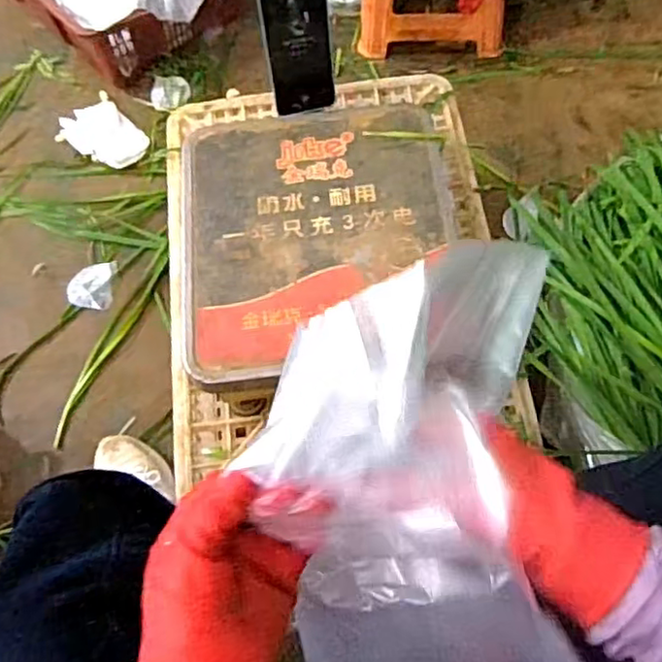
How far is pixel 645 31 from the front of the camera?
3.661 feet

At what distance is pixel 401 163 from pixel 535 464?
456 millimetres

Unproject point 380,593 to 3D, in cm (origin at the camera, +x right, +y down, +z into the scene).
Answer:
(2.8, 15.0, 35.4)

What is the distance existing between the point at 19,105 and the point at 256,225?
680 mm

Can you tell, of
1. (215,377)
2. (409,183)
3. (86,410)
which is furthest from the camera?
(86,410)

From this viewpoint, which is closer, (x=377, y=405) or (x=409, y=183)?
(x=377, y=405)

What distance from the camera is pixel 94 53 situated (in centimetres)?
108.7

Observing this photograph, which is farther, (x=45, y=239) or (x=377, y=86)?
(x=45, y=239)

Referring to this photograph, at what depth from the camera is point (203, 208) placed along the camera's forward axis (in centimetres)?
72.0

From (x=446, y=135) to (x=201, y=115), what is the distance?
1.076ft

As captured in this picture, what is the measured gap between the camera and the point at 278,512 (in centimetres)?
33.9

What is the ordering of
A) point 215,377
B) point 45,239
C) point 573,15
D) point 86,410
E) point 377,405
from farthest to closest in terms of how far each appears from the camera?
point 573,15 → point 45,239 → point 86,410 → point 215,377 → point 377,405

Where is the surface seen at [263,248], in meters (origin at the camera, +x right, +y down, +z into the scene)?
(-0.070, -0.085, 0.690)

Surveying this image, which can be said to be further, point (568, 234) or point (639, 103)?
point (639, 103)

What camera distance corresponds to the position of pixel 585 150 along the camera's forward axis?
1.033 m

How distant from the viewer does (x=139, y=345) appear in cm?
93.9

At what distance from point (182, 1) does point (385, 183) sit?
22.89 inches

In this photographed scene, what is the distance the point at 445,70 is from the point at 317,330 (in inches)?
34.73

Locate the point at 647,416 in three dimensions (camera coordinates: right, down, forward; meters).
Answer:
(0.307, 0.084, 0.600)

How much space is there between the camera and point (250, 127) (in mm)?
782

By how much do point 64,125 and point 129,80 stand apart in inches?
5.40

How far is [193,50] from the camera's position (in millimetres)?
1171

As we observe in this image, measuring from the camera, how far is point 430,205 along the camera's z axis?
0.697 meters
